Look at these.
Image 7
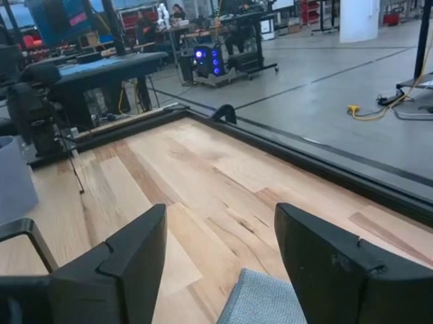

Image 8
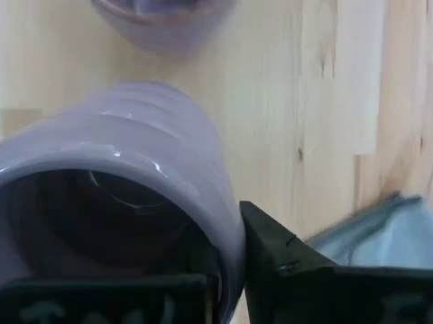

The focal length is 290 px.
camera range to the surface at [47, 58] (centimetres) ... 26
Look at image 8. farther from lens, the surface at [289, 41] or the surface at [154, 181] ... surface at [289, 41]
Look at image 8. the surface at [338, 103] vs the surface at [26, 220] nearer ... surface at [26, 220]
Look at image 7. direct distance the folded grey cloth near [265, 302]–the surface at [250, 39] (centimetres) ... 532
